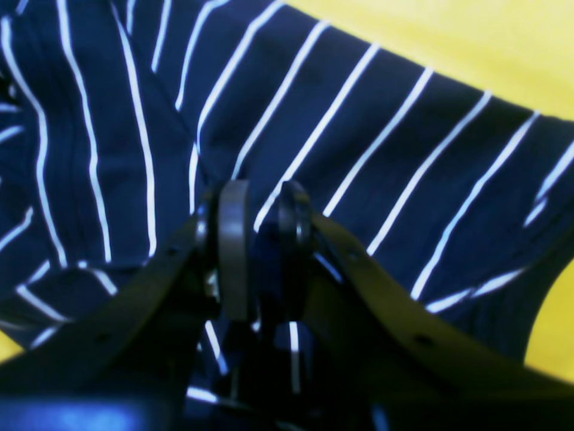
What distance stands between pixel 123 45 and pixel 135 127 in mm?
41

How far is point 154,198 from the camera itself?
146 mm

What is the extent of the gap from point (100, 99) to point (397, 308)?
15.5 cm

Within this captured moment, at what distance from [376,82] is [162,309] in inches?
4.82

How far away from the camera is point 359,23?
18.0 centimetres

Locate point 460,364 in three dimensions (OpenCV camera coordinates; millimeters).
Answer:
(26, 23, 52)

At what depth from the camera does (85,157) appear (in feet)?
0.48

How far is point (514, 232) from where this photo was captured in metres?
0.14

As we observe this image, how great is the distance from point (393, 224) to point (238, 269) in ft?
0.25

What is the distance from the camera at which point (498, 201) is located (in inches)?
5.64

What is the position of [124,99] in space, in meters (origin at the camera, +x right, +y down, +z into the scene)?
(-0.077, -0.055, 0.148)

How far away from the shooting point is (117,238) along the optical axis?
0.14m

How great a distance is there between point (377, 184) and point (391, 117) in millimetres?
28

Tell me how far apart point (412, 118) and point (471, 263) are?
0.06m

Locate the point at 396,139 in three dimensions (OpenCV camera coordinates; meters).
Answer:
(0.045, -0.032, 0.142)

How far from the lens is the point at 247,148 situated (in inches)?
5.75

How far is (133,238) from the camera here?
0.14m

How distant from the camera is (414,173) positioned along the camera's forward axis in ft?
0.47
